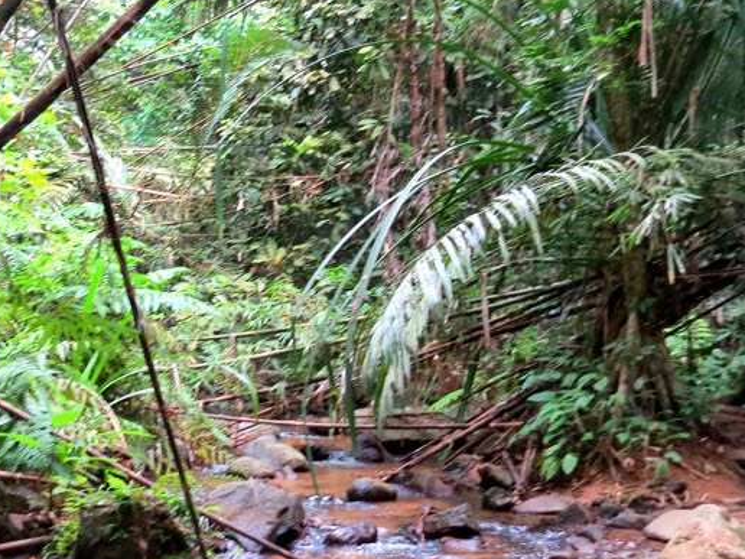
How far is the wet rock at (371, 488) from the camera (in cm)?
562.1
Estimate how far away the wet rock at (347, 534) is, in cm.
471.9
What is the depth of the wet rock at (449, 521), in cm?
474.0
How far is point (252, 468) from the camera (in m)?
6.08
